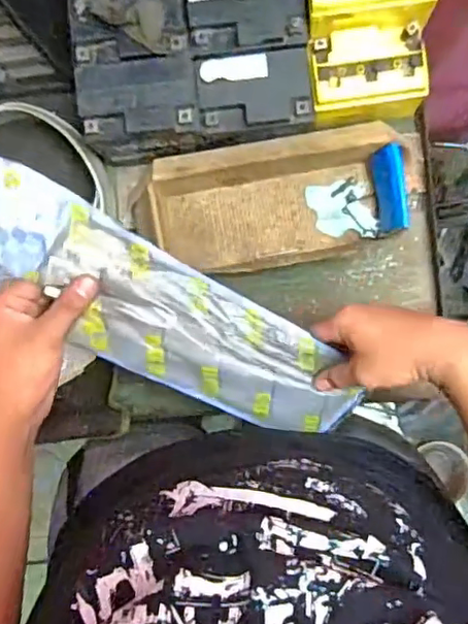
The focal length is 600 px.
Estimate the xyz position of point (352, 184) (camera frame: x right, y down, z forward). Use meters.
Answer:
(0.131, -0.138, 0.659)

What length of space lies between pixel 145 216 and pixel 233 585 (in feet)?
1.41

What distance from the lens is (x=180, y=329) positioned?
1.656 ft

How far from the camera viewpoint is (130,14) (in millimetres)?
560

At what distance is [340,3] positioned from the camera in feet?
1.83

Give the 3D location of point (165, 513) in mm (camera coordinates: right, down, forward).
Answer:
(-42, 126, 372)

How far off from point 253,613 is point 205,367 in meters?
0.25

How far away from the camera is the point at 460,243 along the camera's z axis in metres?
1.35

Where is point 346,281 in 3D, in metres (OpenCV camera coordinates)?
(0.126, -0.032, 0.660)

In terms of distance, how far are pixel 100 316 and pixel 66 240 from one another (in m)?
0.07

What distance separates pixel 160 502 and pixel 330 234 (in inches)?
14.99

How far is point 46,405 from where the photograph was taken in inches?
19.42

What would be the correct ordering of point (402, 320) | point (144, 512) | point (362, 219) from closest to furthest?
point (144, 512) < point (402, 320) < point (362, 219)

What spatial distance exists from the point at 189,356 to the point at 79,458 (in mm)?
225

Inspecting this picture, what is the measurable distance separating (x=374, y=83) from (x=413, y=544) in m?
0.43

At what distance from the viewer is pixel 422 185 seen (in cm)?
66.0

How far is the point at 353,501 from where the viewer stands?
372 millimetres

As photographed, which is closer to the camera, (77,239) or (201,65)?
(77,239)

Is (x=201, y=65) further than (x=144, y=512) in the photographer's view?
Yes

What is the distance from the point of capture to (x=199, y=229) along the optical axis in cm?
67.6

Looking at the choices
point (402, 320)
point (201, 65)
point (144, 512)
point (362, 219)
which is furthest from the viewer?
point (362, 219)

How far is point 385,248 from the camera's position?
2.155ft
